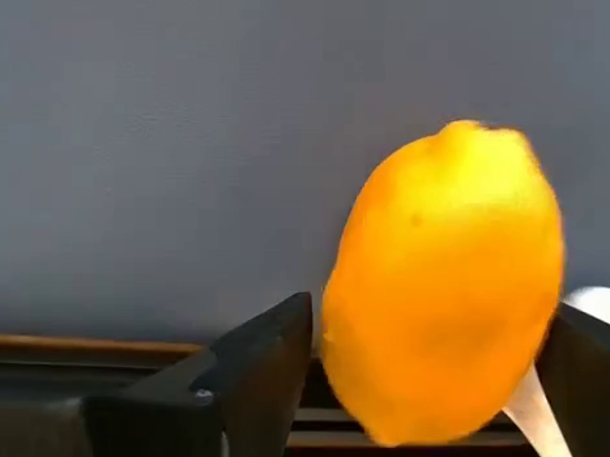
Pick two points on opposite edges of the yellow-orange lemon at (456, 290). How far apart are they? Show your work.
Actual span ~ 4.7 cm
Opposite edges: (337, 252), (550, 320)
Span in pixels = sqrt((550 - 337)**2 + (320 - 252)**2) = 224 px
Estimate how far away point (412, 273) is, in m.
0.079
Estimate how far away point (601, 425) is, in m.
0.076
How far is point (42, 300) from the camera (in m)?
0.124
